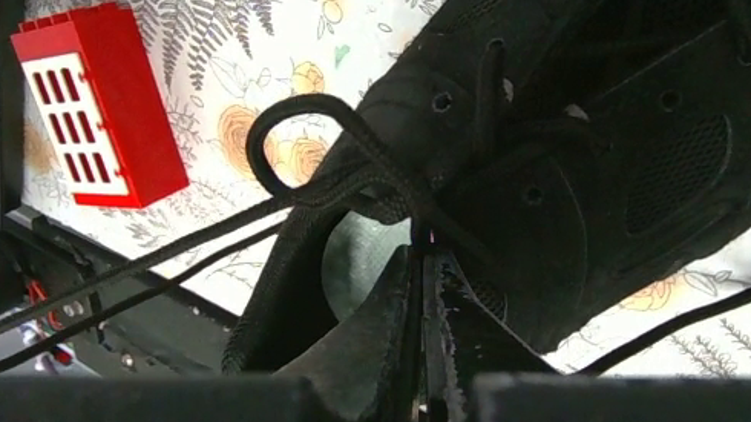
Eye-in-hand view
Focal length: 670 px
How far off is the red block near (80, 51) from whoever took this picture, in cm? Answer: 31.0
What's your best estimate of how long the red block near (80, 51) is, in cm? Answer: 9.8
